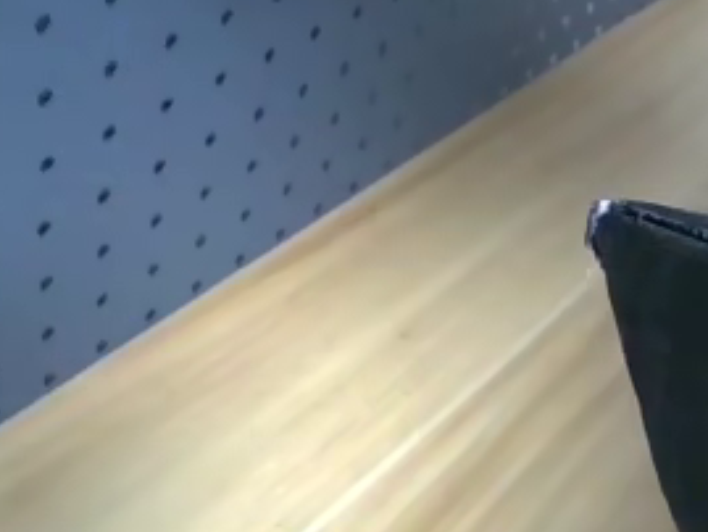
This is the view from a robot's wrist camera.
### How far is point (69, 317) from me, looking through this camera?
13.6 in.

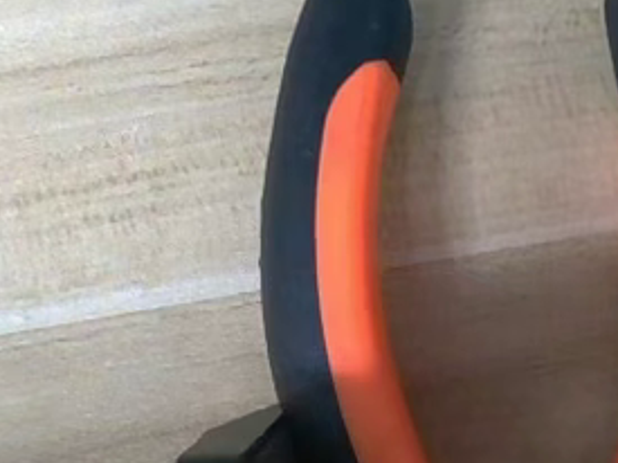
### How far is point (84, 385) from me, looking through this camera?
4.4 in.

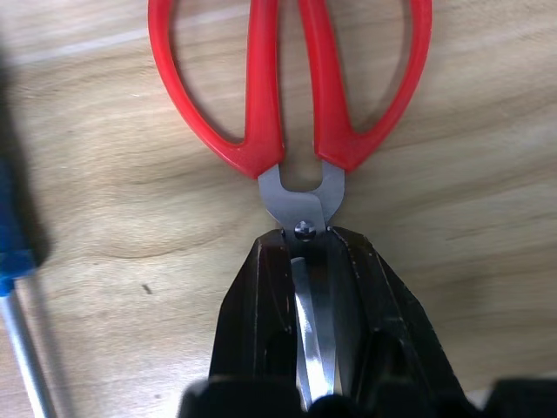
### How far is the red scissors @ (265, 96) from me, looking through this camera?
4.1 in.

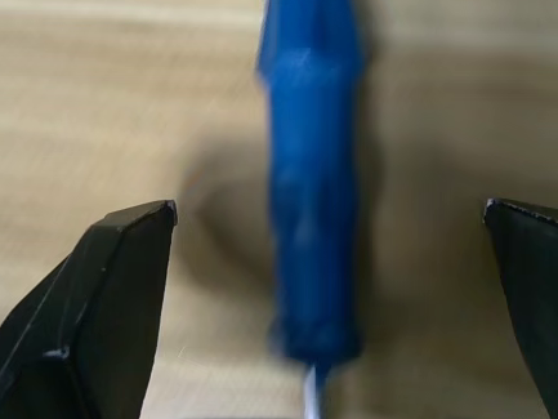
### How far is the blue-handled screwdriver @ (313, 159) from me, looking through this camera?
3.8 in.

